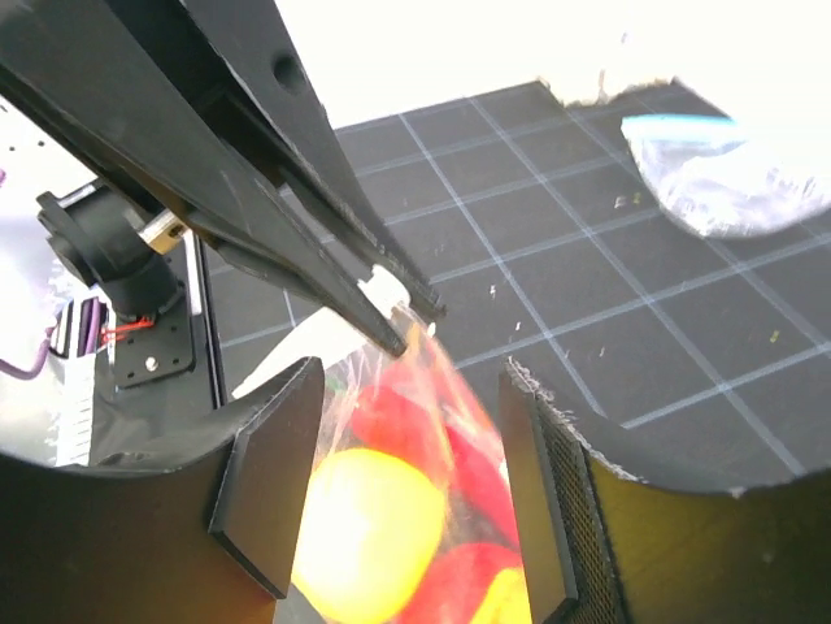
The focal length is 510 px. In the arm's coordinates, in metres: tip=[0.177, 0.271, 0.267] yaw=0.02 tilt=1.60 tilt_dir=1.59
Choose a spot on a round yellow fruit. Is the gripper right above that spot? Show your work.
Round yellow fruit: pixel (361, 588)
Going straight down, the gripper lands at: (433, 587)
Offset right in the picture ≈ -0.027 m
Offset up in the picture ≈ -0.031 m
Picture right, in the arm's axes = (cos(yaw), sin(yaw)) = (cos(0.02), sin(0.02)) = (1.000, 0.020)
Picture up, in the arm's axes = (-sin(yaw), cos(yaw)) = (-0.020, 1.000)
Move = offset right × picture right + offset up × picture up = -0.027 × (1.000, 0.020) + (-0.031) × (-0.020, 1.000) = (-0.026, -0.032) m
Goal = tip + move = (0.177, 0.271) + (-0.026, -0.032) = (0.151, 0.239) m
Length of the move = √((-0.026)² + (-0.032)²) = 0.041 m
Lined up (within 0.02 m)? 0.041 ≥ 0.02, so no
